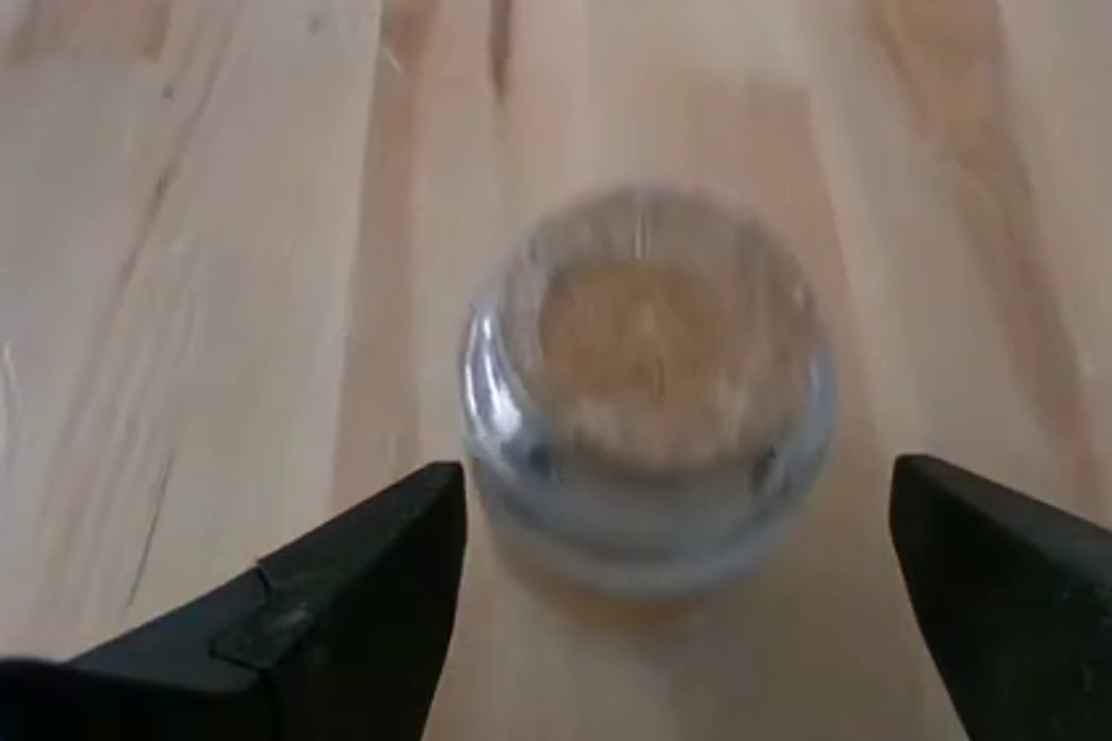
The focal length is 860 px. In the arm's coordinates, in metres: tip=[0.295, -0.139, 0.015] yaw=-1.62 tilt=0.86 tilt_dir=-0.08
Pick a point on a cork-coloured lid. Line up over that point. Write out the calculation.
Cork-coloured lid: at (647, 382)
Going straight down, the gripper lands at: (669, 499)
Error right in the image ≈ -0.006 m
Error up in the image ≈ 0.000 m
Image right, in the arm's axes = (cos(yaw), sin(yaw)) = (cos(-1.62), sin(-1.62)) = (-0.049, -0.999)
Image up, in the arm's axes = (-sin(yaw), cos(yaw)) = (0.999, -0.049)
Move = error right × image right + error up × image up = -0.006 × (-0.049, -0.999) + 0.000 × (0.999, -0.049) = (0.000, 0.006) m
Target = tip + move = (0.295, -0.139) + (0.000, 0.006) = (0.295, -0.133) m
Length of the move = √(0.000² + 0.006²) = 0.006 m
Lined up to begin with (within 0.02 m)? 0.006 < 0.02, so yes
